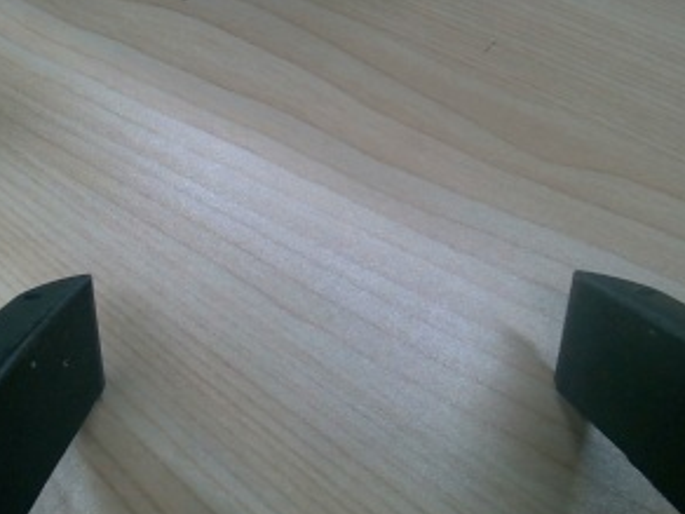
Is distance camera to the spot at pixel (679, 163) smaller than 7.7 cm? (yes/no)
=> No.
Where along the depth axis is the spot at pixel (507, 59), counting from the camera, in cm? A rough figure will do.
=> About 18 cm from the camera.
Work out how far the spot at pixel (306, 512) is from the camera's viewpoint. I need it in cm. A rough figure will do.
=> Approximately 10 cm.
